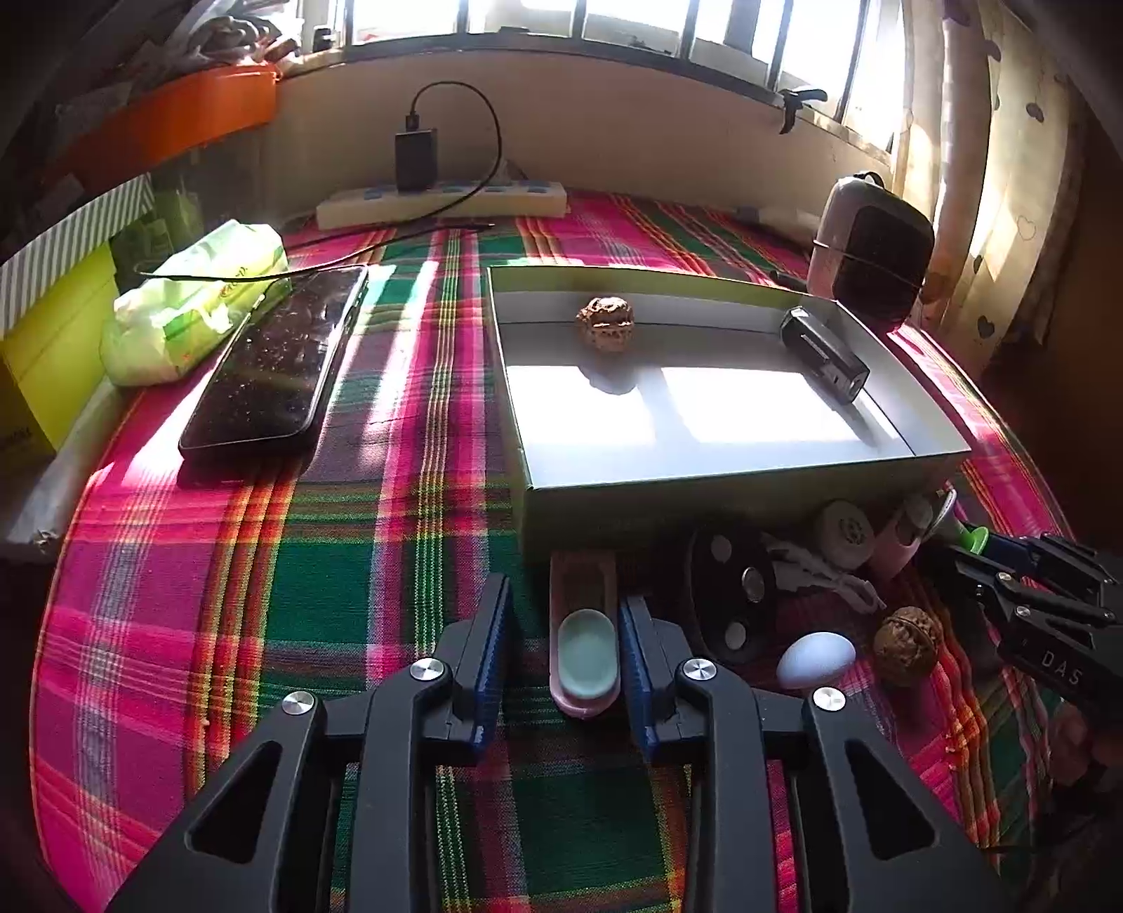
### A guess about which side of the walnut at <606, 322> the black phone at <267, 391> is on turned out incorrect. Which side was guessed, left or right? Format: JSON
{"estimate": "right"}

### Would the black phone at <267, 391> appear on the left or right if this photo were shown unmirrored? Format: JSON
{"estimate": "left"}

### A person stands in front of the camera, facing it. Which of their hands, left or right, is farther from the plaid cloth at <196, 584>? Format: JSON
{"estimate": "left"}

